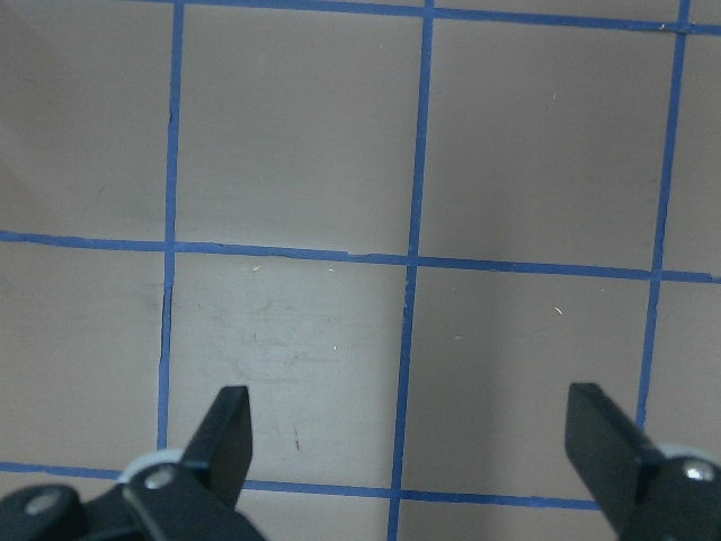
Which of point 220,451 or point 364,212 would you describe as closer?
point 220,451

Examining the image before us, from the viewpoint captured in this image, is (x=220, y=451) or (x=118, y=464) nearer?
(x=220, y=451)

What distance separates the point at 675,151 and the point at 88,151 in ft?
1.88

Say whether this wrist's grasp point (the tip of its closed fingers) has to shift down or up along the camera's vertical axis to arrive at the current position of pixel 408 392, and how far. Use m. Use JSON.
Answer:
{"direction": "down", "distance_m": 0.086}

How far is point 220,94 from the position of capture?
51.0 cm

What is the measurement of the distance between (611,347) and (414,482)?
240 millimetres

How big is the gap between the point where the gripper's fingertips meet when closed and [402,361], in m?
0.37

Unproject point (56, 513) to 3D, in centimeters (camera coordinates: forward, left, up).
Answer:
(8.9, 5.3, -4.2)

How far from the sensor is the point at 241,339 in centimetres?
52.7

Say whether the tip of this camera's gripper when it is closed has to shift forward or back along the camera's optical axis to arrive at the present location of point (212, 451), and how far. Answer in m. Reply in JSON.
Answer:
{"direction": "back", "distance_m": 0.049}

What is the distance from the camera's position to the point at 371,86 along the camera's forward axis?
50.8cm

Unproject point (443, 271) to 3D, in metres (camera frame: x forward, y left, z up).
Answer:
(0.520, -0.073, -0.002)

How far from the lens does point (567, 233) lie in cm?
51.6

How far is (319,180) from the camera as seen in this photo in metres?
0.52

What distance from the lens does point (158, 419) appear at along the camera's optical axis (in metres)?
0.53

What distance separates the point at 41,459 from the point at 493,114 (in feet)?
1.88

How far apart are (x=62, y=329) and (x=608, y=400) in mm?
541

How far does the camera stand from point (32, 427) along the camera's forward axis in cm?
53.4

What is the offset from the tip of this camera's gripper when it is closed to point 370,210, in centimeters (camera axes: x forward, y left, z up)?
(35.7, 1.1, 9.6)

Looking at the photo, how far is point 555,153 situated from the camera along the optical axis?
511 millimetres

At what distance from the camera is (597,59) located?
50.4cm

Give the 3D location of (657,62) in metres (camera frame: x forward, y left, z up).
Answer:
(0.504, -0.276, 0.198)

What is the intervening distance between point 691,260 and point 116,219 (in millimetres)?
567

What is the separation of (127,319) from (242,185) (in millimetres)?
177
